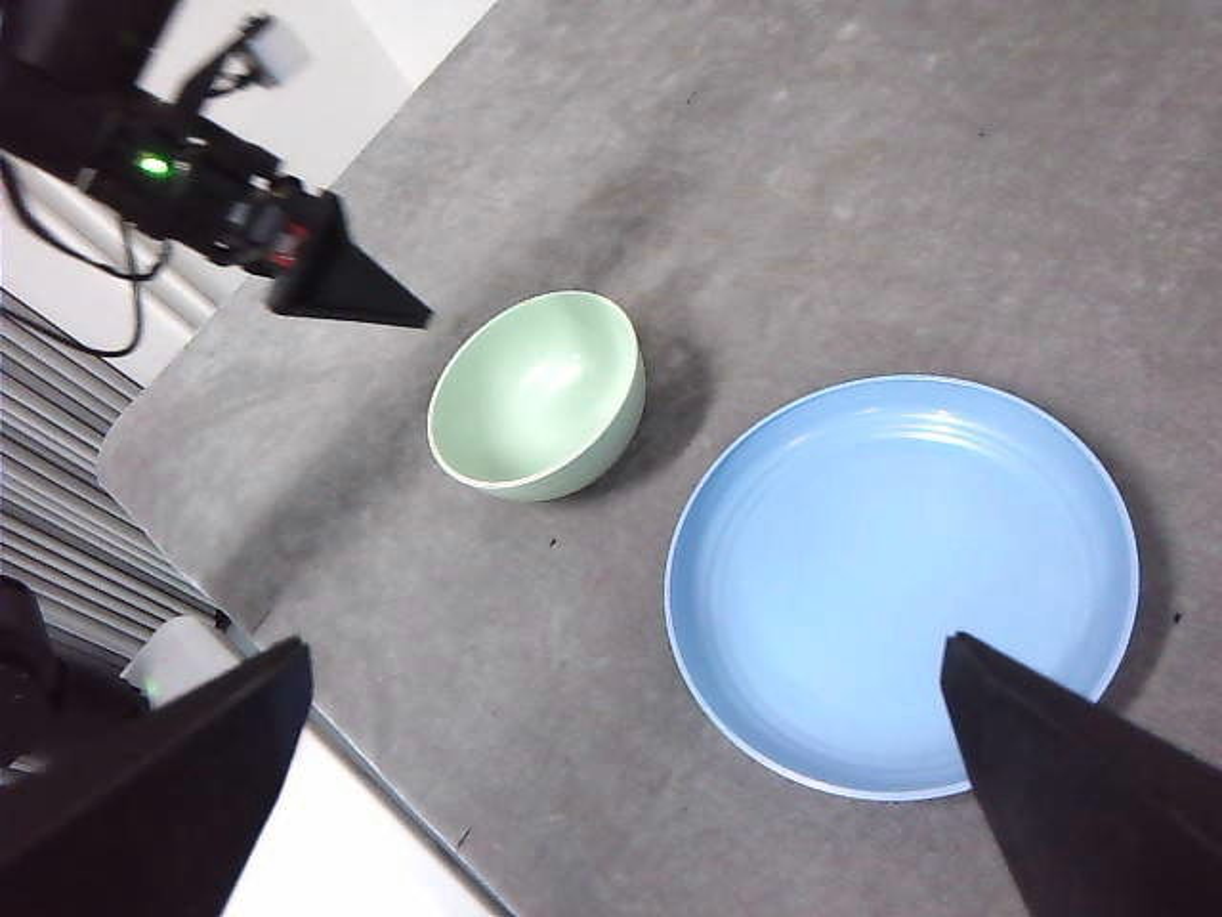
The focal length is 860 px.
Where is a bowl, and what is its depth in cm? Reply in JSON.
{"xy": [537, 392], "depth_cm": 55.1}
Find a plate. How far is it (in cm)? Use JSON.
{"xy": [902, 575], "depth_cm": 39.0}
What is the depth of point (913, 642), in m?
0.37
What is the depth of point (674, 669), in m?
0.42
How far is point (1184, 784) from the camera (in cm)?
8.1
